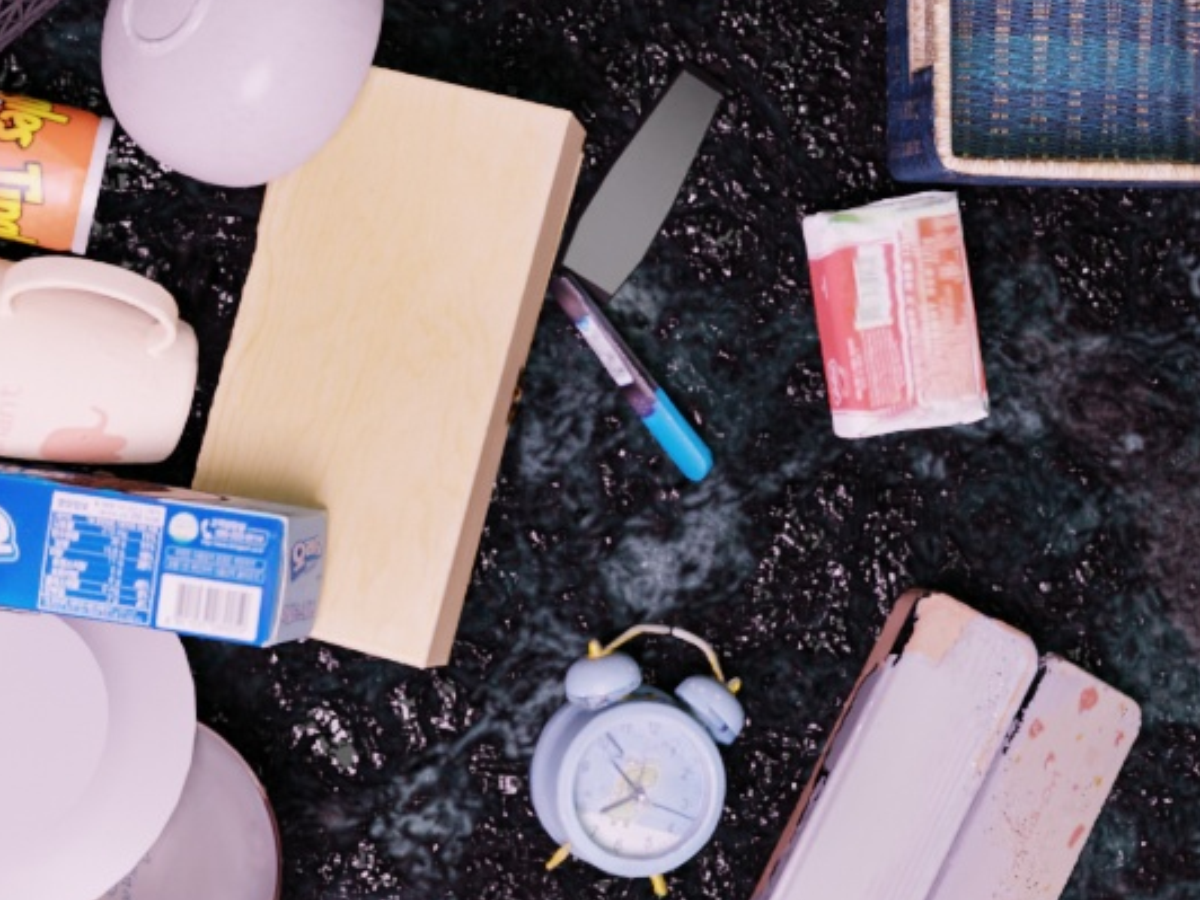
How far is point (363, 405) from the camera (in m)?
0.882
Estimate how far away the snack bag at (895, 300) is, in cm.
102.5
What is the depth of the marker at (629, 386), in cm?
99.8
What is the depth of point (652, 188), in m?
0.999
